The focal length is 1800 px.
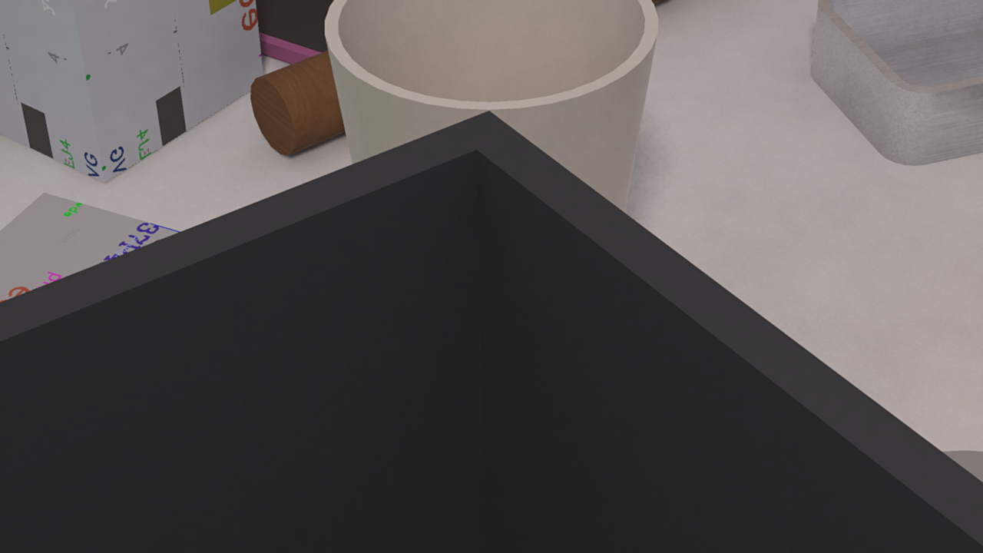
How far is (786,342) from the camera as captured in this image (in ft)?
0.687

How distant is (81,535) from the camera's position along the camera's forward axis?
0.771ft

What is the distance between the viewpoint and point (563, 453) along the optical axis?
254 millimetres

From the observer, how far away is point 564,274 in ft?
0.770

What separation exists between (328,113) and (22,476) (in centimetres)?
32.1

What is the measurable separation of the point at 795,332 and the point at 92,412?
283mm

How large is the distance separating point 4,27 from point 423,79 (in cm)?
14.8

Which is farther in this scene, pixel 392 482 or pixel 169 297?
pixel 392 482

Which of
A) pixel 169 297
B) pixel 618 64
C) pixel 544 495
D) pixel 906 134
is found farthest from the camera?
pixel 906 134

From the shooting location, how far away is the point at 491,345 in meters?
0.260

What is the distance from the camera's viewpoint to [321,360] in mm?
245

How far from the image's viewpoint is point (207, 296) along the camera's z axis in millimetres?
227

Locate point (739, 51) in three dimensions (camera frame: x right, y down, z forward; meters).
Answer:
(0.081, -0.074, 0.591)

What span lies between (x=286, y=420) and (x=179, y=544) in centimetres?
2.3

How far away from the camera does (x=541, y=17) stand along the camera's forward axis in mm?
443

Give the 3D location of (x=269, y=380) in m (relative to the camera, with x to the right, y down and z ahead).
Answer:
(-0.030, 0.014, 0.241)

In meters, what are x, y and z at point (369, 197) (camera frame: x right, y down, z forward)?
(-0.016, -0.010, 0.235)

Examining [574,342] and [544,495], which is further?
[544,495]

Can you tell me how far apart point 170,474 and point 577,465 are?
5.6 cm

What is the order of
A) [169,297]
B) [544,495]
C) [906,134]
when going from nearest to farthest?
[169,297] → [544,495] → [906,134]

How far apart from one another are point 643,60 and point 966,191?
171 millimetres

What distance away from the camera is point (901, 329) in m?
0.477
